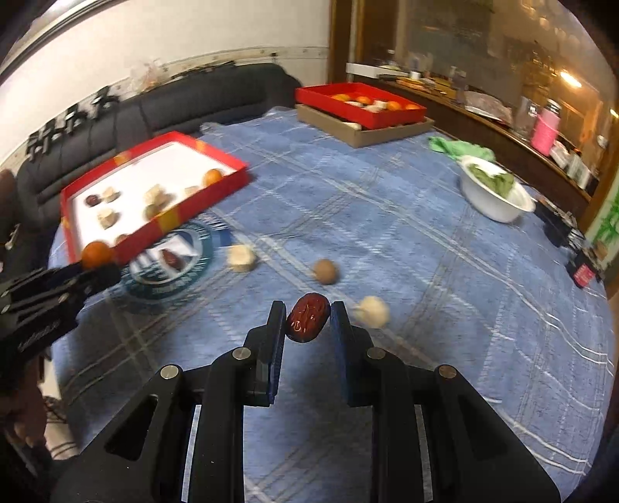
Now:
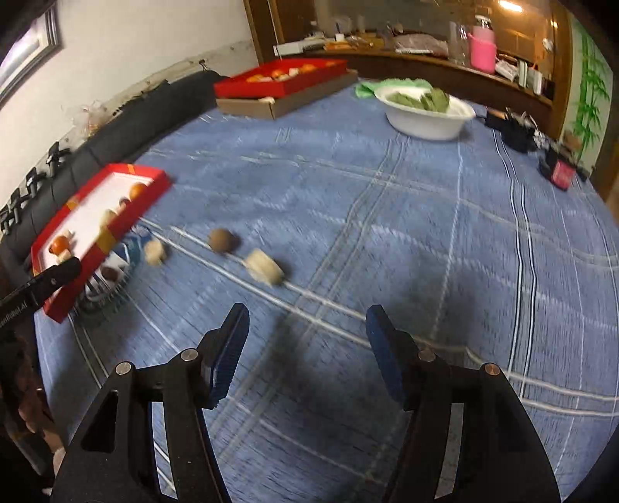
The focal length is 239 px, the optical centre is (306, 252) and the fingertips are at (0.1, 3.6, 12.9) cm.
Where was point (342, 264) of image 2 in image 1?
[426, 322]
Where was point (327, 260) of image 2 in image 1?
[414, 315]
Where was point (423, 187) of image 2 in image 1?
[484, 265]
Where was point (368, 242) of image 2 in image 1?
[445, 307]
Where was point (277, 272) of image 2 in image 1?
[387, 320]
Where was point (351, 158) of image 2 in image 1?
[431, 219]
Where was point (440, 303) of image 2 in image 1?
[483, 366]
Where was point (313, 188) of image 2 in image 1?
[404, 241]
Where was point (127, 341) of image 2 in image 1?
[193, 346]
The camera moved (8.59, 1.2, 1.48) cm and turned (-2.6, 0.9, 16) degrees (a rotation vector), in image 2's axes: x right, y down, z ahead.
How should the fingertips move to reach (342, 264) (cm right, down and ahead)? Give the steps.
Same point in image 1: (426, 322)
Lens distortion: too large to triangulate
Estimated depth ≈ 16.9 cm
Right of the camera = (x − centre x) × depth ÷ focal length = (342 − 306) × 16.9 ÷ 239 = 2.5 cm
Down from the camera = (y − centre y) × depth ÷ focal length = (264 − 252) × 16.9 ÷ 239 = 0.8 cm
From the fingertips = (right, down, depth) − fingertips = (2.5, 0.8, 16.9) − (0.1, 3.6, 12.9) = (2.4, -2.8, 4.0) cm
Is that point where the fingertips would close? no
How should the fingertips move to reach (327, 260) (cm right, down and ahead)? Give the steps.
Same point in image 1: (414, 315)
Lens distortion: too large to triangulate
Estimated depth ≈ 17.3 cm
Right of the camera = (x − centre x) × depth ÷ focal length = (327 − 306) × 17.3 ÷ 239 = 1.5 cm
Down from the camera = (y − centre y) × depth ÷ focal length = (260 − 252) × 17.3 ÷ 239 = 0.6 cm
From the fingertips = (right, down, depth) − fingertips = (1.5, 0.6, 17.3) − (0.1, 3.6, 12.9) = (1.4, -3.0, 4.4) cm
Is that point where the fingertips would close? no
